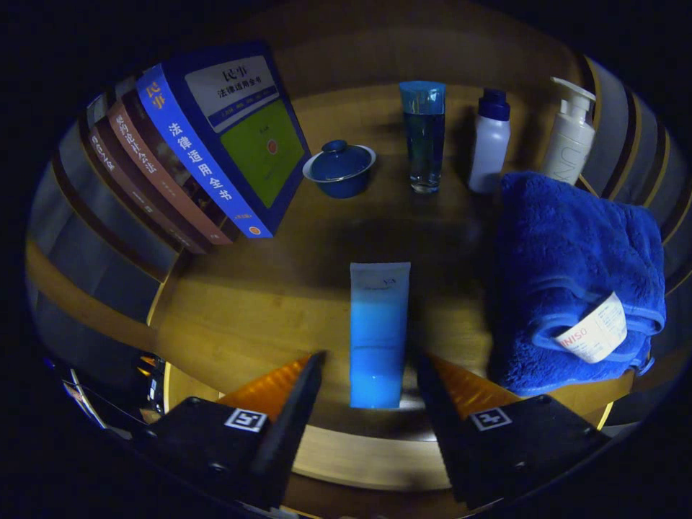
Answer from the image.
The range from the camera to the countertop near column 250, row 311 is 0.196 m.
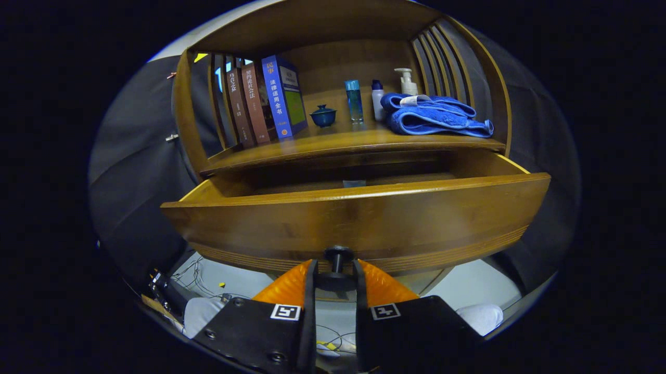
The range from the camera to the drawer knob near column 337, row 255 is 0.136 m.
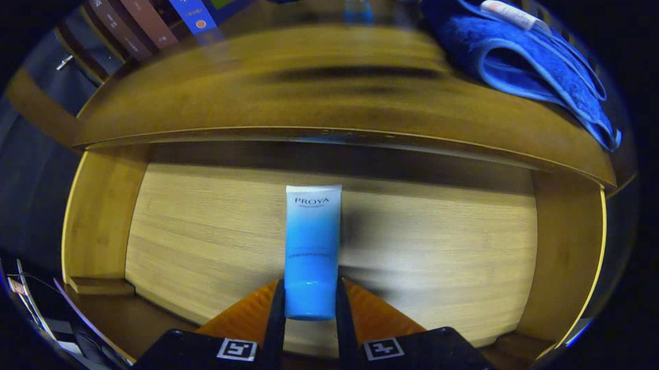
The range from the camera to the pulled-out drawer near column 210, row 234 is 0.199 m.
